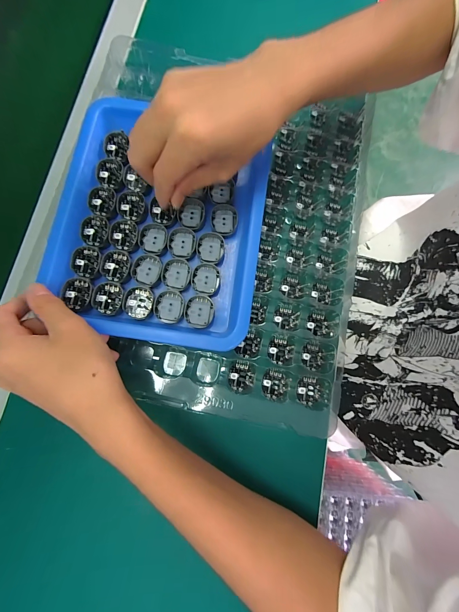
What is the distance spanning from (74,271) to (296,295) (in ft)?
0.681

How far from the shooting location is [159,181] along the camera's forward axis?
0.649 feet

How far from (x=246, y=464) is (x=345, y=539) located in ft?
1.568

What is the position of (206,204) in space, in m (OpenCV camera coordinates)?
(-0.021, -0.097, 0.253)

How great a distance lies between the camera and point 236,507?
17.3 centimetres

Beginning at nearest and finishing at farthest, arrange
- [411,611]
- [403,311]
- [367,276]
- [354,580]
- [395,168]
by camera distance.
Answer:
[411,611] → [354,580] → [403,311] → [367,276] → [395,168]

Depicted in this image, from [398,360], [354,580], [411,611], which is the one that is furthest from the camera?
[398,360]

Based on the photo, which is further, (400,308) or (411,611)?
(400,308)

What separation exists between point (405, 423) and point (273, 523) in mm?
139

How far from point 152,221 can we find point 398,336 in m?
0.289

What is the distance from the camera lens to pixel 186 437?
0.248 meters

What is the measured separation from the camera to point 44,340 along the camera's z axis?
6.93 inches

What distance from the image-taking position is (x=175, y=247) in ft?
0.802

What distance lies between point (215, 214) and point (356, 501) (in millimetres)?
628

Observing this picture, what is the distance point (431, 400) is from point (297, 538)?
0.160 meters

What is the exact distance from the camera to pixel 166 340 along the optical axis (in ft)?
0.700

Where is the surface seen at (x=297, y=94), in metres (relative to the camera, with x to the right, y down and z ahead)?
(0.047, -0.146, 0.184)

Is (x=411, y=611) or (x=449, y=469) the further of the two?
(x=449, y=469)

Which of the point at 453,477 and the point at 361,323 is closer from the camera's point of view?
the point at 453,477

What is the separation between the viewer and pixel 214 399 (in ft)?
0.743

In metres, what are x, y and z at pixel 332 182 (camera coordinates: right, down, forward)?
(0.113, -0.137, 0.294)

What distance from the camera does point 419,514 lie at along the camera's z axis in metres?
0.233

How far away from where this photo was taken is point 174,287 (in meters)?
0.237
